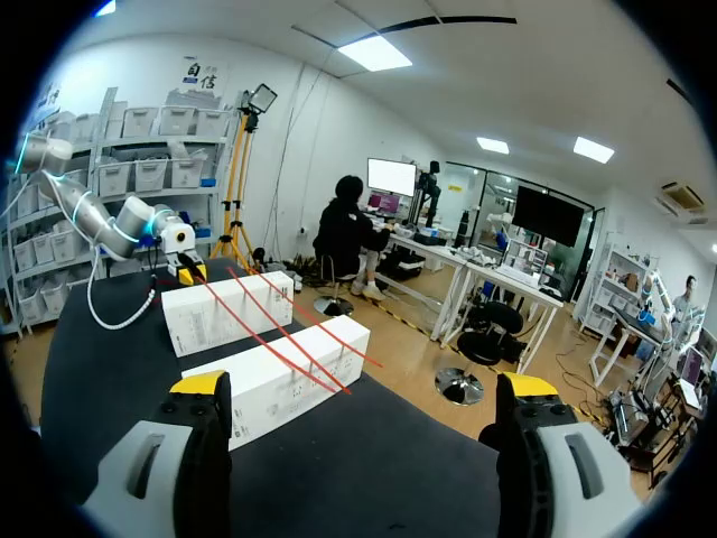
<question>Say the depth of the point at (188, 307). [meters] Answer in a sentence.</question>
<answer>Looking through the camera, the point at (188, 307) is about 0.32 m away.</answer>
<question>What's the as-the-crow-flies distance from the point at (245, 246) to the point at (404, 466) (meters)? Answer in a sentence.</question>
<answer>The direct distance between the point at (245, 246) and the point at (404, 466) works out to 2.68 m.</answer>
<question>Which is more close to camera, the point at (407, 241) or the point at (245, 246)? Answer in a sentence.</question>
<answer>Between the point at (407, 241) and the point at (245, 246), the one that comes first in depth is the point at (407, 241).</answer>
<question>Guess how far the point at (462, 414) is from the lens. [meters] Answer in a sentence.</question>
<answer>From the lens, the point at (462, 414) is about 1.19 m away.</answer>
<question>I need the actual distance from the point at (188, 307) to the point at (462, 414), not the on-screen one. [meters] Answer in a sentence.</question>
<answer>The distance from the point at (188, 307) to the point at (462, 414) is 1.50 m.</answer>
